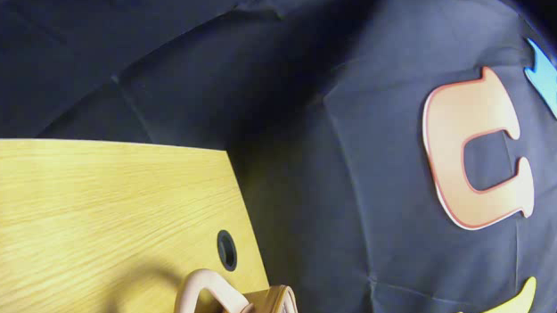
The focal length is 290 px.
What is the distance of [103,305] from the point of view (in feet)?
0.365

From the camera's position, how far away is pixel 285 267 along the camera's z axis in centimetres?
41.6

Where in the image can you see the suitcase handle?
(200, 279)

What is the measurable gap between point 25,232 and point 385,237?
43.5cm

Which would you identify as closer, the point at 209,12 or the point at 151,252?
the point at 151,252

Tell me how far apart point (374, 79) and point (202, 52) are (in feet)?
0.873

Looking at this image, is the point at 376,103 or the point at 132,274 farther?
the point at 376,103

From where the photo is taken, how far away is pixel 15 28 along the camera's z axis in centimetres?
20.6

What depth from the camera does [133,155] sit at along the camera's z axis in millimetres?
197

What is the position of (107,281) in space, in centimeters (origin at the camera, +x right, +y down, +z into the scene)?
(-9.4, 7.9, 12.3)

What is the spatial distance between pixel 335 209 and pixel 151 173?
0.925ft

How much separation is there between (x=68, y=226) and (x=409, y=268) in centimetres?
45.9

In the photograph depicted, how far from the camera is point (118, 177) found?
0.559 ft

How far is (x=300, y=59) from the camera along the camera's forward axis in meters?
0.419

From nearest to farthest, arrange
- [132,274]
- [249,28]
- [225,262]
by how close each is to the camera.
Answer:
[132,274] → [225,262] → [249,28]

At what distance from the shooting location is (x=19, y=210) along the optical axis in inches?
3.44

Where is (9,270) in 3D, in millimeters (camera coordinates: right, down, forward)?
(-112, 51, 69)

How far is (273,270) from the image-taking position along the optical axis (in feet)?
1.377
